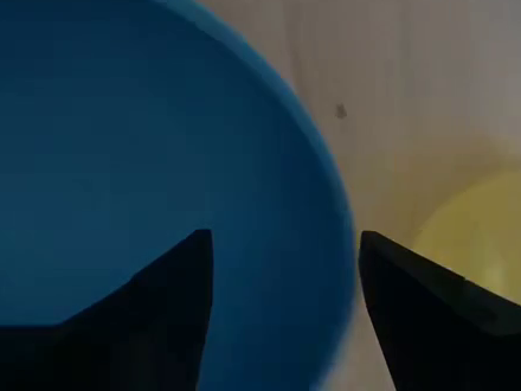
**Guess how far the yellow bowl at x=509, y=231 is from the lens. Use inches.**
7.4 inches

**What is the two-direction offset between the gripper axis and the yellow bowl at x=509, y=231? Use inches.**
Right by 4.8 inches, down by 1.4 inches

